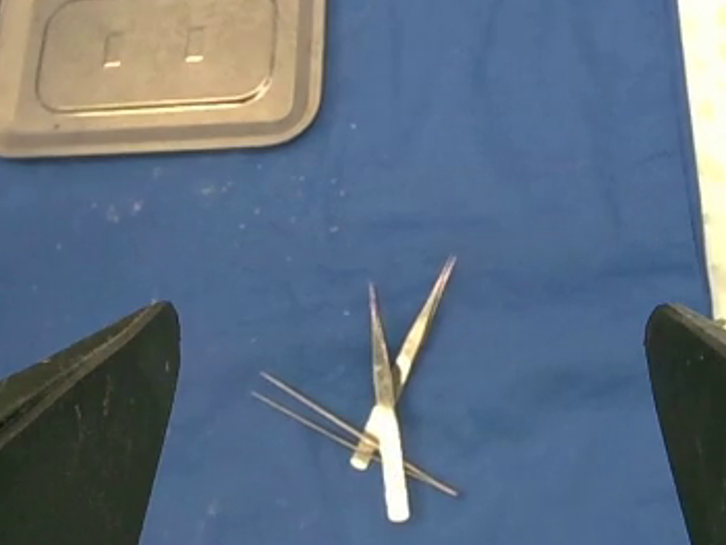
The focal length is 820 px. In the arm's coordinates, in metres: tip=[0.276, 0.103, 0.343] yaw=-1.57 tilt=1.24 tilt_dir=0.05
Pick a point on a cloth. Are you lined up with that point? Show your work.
Cloth: at (500, 127)
Going straight down, the gripper lands at: (500, 464)
Offset right in the image ≈ 0.008 m
Offset up in the image ≈ 0.202 m
Image right, in the arm's axes = (cos(yaw), sin(yaw)) = (cos(-1.57), sin(-1.57)) = (0.001, -1.000)
Image up, in the arm's axes = (-sin(yaw), cos(yaw)) = (1.000, 0.001)
Move = offset right × image right + offset up × image up = 0.008 × (0.001, -1.000) + 0.202 × (1.000, 0.001) = (0.202, -0.008) m
New position = tip + move = (0.276, 0.103) + (0.202, -0.008) = (0.478, 0.095) m
Length of the move = √(0.202² + (-0.008)²) = 0.202 m
Lined up (within 0.02 m)? 0.202 ≥ 0.02, so no
